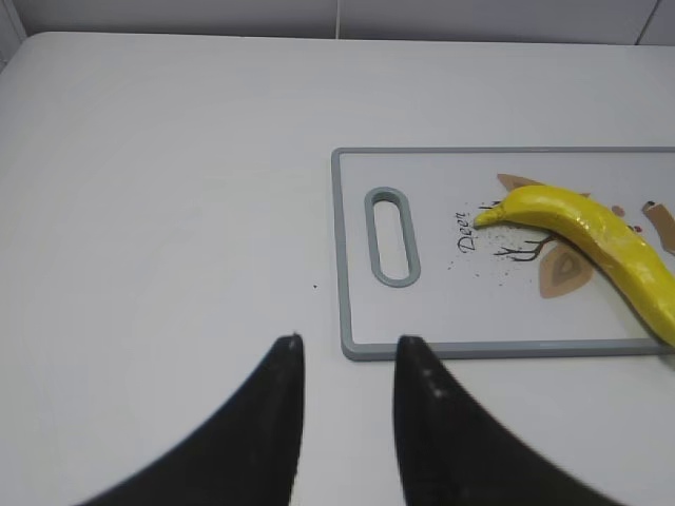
Estimate, in the real 3D scene, the distance from the spot at pixel (x=256, y=75) to the spot at pixel (x=150, y=41).
15.6 centimetres
Estimate, in the real 3D scene, the distance from the spot at pixel (x=647, y=83) to the spot at pixel (x=102, y=171).
61.0 centimetres
Estimate, in the real 3D scene, the distance from the spot at pixel (x=34, y=101) to the spot at pixel (x=419, y=138).
41.9 centimetres
Is the gap between the camera and the spot at pixel (x=256, y=75) smaller than 28 centimetres?
No
How far from the camera would you say the spot at pixel (x=419, y=138) is?
54.2 centimetres
Which sits in front relative to the camera, the spot at pixel (x=102, y=171) or the spot at pixel (x=647, y=83)?
The spot at pixel (x=102, y=171)
Depth estimate for the spot at pixel (x=305, y=74), please.
61.5 centimetres
